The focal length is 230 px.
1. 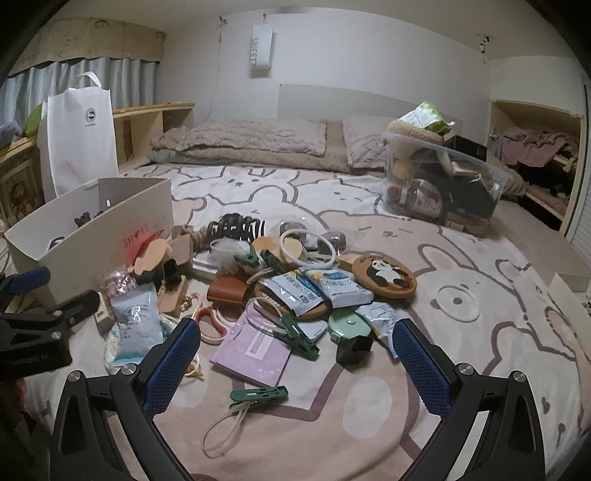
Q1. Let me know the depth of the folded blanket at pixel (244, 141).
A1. About 86.7 centimeters

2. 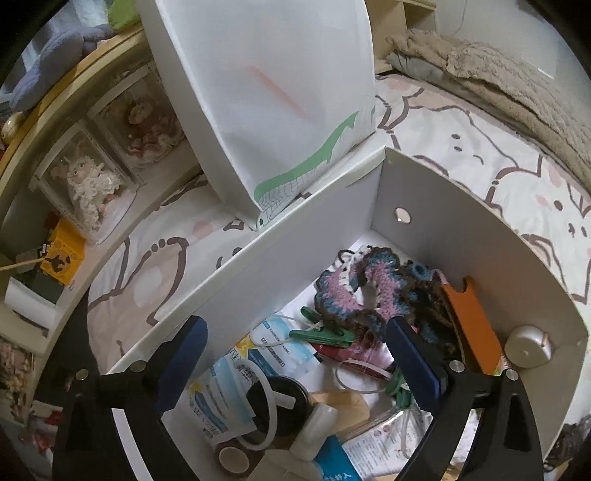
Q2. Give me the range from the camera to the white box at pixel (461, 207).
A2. About 14.1 centimeters

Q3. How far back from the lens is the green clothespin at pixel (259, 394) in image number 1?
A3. About 16.2 centimeters

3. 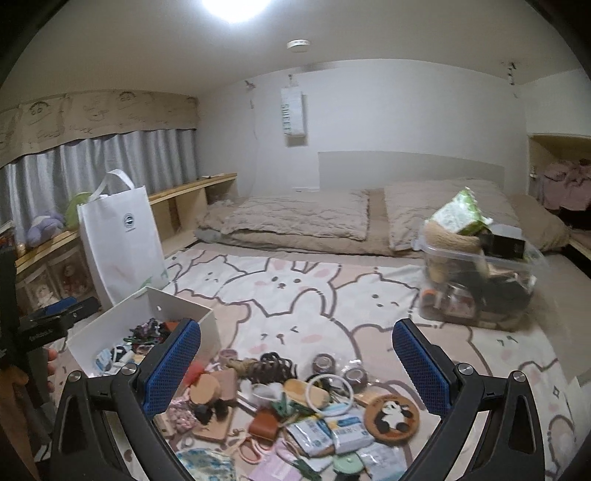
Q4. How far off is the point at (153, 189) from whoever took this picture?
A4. About 112.7 centimeters

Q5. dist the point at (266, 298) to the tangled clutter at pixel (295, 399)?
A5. About 38.3 centimeters

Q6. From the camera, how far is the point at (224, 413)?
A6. About 31.5 centimeters

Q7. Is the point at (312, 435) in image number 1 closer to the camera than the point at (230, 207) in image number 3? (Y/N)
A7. Y

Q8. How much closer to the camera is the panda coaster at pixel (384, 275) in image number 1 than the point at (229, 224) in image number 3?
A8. 75.6 centimeters

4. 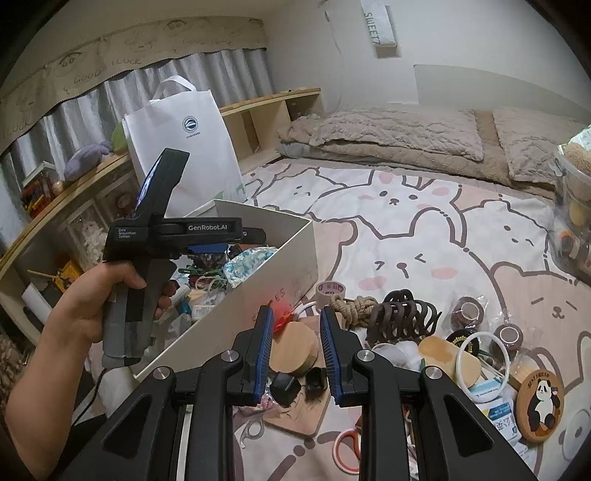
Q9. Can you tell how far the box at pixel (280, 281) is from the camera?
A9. About 30.0 centimeters

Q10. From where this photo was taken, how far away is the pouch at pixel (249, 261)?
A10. About 34.5 centimeters

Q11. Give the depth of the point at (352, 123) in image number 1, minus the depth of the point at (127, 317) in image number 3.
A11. 51.6 centimeters

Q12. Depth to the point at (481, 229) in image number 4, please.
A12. About 36.3 centimeters

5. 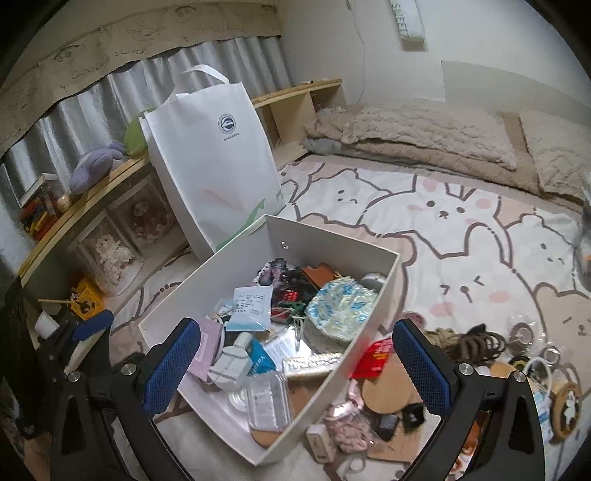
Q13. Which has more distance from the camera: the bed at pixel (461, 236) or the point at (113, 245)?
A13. The point at (113, 245)

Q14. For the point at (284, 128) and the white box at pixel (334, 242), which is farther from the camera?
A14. The point at (284, 128)

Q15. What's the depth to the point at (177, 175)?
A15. About 36.8 centimeters

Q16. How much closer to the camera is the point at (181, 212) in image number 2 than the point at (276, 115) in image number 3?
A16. 87.1 centimeters

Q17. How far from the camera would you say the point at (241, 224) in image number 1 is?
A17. About 34.2 centimeters

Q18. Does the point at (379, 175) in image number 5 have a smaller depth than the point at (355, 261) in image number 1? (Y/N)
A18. N

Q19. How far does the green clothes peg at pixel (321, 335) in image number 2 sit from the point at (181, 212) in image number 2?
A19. About 27.1 centimeters

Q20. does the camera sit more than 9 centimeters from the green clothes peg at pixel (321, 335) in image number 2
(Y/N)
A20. Y

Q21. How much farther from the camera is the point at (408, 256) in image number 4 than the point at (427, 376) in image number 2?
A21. 31.0 centimeters

